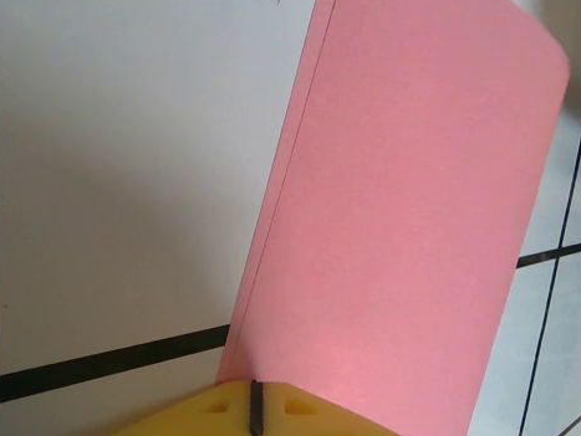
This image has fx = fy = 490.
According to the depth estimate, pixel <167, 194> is seven centimetres from the camera.
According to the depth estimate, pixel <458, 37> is twelve centimetres from the camera.
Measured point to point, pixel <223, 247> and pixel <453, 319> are nine centimetres apart.
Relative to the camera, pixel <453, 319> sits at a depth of fourteen centimetres.
